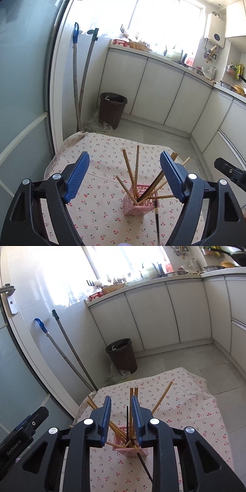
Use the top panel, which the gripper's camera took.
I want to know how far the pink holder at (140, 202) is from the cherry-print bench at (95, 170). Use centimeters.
Estimated: 21.5 centimeters.
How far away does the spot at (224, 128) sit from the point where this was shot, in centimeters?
It's about 73.3 centimeters away.
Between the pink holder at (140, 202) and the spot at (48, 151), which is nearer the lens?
Going with the pink holder at (140, 202).
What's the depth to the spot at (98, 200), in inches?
I'd estimate 12.0 inches.
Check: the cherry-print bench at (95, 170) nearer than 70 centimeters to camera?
yes
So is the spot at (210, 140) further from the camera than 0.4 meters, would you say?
yes
